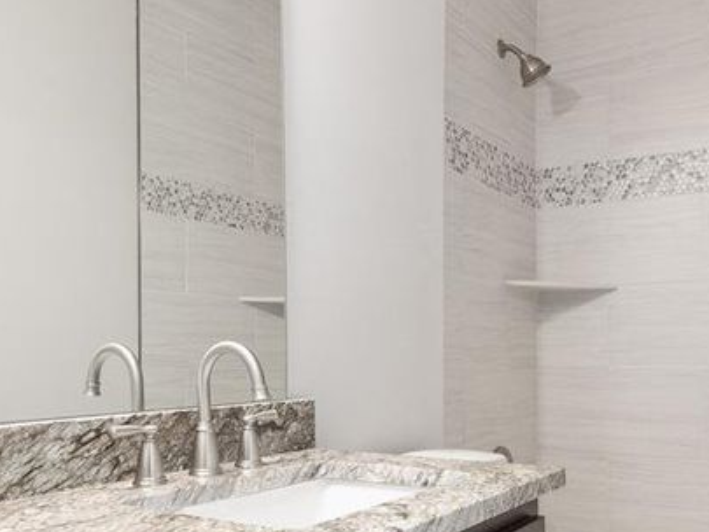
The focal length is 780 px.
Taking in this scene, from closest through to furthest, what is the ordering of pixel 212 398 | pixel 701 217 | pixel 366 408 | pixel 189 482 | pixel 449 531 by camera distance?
pixel 449 531, pixel 189 482, pixel 212 398, pixel 366 408, pixel 701 217

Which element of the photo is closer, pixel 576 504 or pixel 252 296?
pixel 252 296

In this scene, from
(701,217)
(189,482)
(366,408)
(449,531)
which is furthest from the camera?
(701,217)

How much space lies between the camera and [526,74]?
8.47 feet

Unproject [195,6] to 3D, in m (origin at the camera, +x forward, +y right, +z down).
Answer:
(1.56, -0.29, -0.48)

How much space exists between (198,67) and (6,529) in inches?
37.4

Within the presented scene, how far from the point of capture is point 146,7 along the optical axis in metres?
1.46

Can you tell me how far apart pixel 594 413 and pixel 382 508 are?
183 centimetres

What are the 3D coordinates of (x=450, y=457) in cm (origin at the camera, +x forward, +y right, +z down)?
(175, 22, 45)

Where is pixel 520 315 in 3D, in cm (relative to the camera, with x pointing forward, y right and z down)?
(267, 58, 18)

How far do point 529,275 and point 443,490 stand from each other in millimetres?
1741

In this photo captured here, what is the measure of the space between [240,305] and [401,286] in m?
0.57

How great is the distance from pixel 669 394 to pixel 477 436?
2.29 feet

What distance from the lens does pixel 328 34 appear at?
189 centimetres

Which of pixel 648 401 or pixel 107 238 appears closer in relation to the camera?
pixel 107 238

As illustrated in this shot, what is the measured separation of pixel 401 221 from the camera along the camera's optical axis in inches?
81.0

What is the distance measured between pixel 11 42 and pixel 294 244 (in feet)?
2.33

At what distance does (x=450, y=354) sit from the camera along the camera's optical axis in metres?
2.22

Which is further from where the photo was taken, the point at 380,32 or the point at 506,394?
the point at 506,394

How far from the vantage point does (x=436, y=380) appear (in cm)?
214

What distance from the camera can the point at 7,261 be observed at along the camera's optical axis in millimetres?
1177

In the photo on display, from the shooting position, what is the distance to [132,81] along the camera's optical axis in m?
1.42

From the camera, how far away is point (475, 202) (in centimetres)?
243
